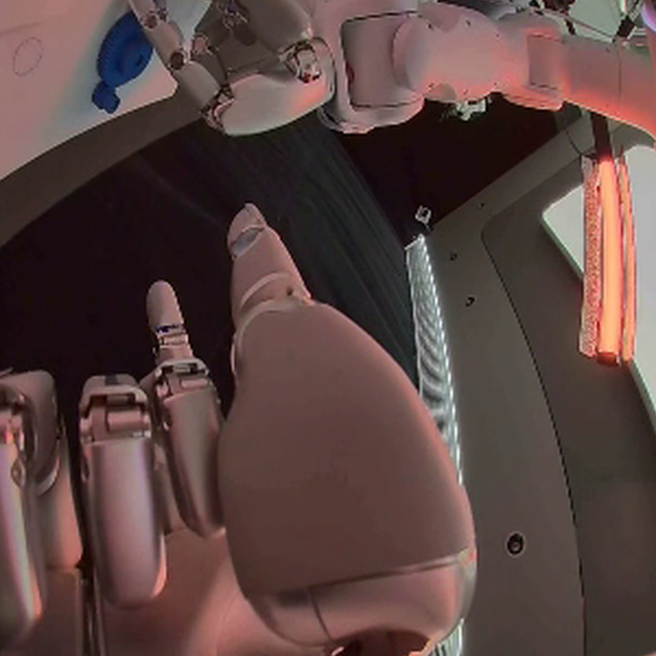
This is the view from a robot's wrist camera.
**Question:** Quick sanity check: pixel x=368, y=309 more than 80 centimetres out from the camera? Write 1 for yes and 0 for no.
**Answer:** 1

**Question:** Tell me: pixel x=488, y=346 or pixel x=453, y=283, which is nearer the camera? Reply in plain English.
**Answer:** Measured from the camera, the closer of pixel x=488, y=346 and pixel x=453, y=283 is pixel x=488, y=346.

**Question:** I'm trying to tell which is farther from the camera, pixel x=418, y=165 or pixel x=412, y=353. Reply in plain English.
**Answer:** For pixel x=418, y=165 versus pixel x=412, y=353, the deeper object is pixel x=418, y=165.

